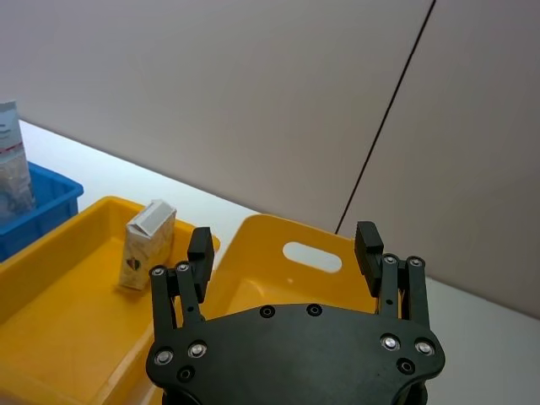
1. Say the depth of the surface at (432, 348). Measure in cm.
11
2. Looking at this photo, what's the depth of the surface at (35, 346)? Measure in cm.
35
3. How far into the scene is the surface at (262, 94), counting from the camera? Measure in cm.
53
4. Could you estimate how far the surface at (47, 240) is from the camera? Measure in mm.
382
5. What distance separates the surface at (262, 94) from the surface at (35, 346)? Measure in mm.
438
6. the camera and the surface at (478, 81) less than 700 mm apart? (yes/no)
Yes.
